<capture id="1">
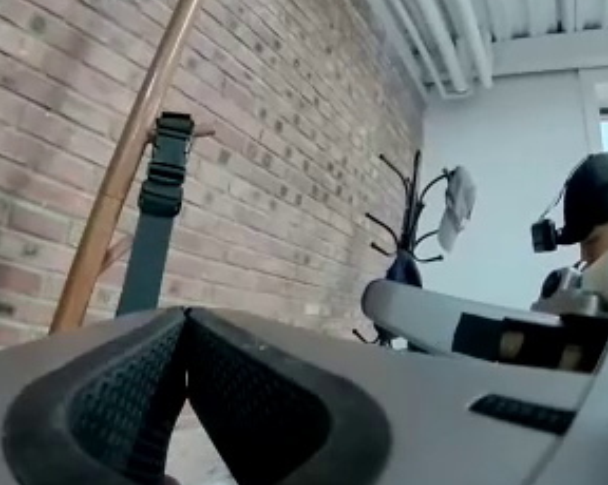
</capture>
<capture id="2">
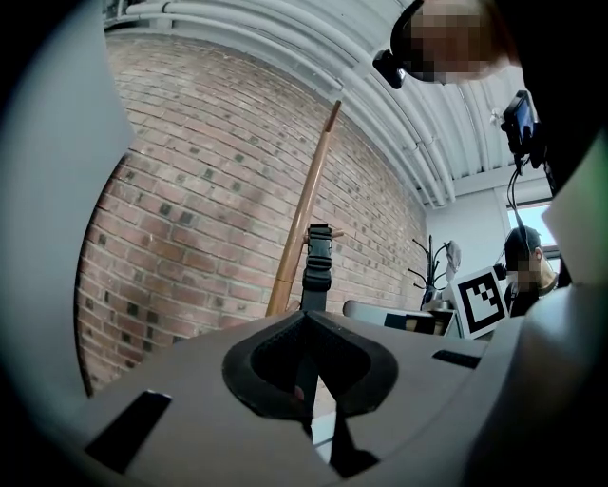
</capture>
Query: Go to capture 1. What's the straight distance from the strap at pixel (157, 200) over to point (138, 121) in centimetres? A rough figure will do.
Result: 10 cm
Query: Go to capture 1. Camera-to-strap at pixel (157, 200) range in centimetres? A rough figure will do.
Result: 30 cm
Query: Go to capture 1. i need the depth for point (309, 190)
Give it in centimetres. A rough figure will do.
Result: 116 cm
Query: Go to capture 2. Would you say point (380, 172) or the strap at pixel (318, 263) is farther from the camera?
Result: point (380, 172)
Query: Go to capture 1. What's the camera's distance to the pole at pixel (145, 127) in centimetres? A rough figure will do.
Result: 30 cm
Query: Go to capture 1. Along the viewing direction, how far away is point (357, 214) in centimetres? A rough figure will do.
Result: 153 cm
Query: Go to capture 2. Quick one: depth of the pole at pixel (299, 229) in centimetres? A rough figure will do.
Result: 26 cm
